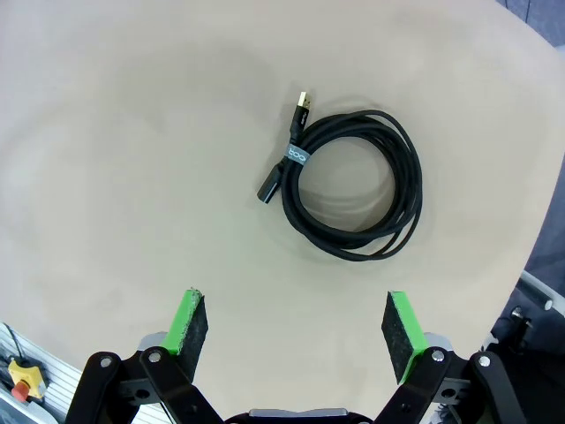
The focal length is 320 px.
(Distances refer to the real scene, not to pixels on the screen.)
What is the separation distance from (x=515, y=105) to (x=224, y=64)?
29.5 cm

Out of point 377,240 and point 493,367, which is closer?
point 493,367

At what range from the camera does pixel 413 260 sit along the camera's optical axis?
29.4cm

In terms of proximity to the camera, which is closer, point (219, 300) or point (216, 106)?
point (216, 106)

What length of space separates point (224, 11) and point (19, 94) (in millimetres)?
257

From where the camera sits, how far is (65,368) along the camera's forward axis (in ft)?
1.71

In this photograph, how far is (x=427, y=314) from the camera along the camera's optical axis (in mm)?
308

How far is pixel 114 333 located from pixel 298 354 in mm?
214

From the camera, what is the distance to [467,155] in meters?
0.27

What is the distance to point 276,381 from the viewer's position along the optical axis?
0.33 metres

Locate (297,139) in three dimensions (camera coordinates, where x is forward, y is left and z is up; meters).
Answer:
(0.256, -0.012, 0.066)

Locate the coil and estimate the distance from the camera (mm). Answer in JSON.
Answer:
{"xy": [349, 181], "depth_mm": 278}

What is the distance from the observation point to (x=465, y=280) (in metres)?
0.30

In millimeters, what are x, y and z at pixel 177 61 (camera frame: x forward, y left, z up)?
(255, 96, 143)

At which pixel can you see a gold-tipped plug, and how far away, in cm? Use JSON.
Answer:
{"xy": [302, 98], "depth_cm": 24.9}

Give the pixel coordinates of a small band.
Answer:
[293, 156]

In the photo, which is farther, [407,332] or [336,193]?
[336,193]

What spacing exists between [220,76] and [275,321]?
0.785ft

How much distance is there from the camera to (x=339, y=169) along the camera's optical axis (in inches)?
10.87

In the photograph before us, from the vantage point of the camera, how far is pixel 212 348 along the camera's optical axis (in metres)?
0.32
